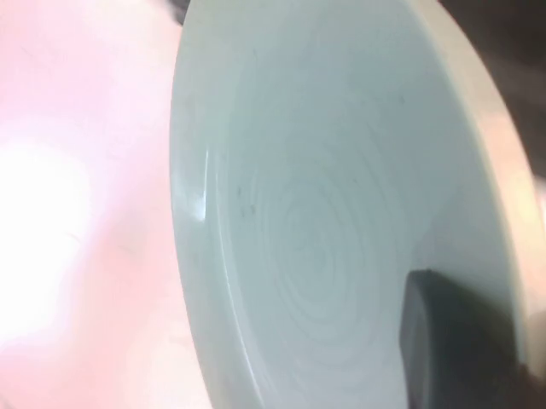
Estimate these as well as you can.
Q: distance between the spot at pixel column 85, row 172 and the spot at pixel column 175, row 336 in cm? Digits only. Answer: 16.2
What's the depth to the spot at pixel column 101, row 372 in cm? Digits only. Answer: 41.0
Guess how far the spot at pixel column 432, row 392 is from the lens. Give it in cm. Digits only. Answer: 6.8
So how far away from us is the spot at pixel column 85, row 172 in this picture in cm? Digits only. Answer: 44.5
